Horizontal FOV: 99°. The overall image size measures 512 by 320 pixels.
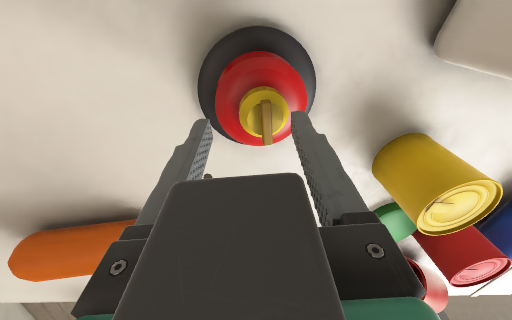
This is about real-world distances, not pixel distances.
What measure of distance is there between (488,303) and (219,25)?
3745 millimetres

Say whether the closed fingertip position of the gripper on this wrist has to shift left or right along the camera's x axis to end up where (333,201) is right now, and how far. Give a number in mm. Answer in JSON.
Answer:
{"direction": "right", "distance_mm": 34}

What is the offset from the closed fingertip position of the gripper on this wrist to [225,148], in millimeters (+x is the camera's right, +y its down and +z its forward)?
(-32, 13, 93)

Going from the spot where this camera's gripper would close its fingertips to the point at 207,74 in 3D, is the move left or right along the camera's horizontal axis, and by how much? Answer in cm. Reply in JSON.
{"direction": "left", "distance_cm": 4.0}

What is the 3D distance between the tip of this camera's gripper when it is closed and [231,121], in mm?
28

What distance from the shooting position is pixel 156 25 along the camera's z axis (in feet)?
0.605

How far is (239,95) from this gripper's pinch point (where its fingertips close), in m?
0.028

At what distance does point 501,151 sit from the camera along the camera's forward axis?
11.96 inches

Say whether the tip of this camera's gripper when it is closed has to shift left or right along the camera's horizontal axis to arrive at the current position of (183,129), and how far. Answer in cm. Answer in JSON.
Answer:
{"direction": "left", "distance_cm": 7.6}

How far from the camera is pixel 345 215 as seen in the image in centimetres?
7.7

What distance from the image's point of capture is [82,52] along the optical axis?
19.1 centimetres

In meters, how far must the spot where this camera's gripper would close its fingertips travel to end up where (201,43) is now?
0.093

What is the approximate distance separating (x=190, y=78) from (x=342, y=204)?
7.32 inches

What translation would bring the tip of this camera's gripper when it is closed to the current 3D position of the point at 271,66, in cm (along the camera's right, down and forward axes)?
(1.6, -4.5, 0.2)

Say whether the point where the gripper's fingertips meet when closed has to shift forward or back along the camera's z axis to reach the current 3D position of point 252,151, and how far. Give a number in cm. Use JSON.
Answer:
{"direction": "forward", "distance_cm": 9.9}

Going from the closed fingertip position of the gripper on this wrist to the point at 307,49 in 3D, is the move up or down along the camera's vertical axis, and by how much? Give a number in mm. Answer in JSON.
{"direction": "up", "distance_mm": 77}

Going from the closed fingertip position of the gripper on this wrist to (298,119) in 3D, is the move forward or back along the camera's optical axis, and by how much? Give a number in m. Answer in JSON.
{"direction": "back", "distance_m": 0.018}

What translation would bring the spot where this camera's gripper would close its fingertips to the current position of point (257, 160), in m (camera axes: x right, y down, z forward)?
(0.006, 0.027, 0.108)

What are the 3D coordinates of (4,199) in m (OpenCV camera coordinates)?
(-0.311, 0.049, 0.273)

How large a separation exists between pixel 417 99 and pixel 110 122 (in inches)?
13.13
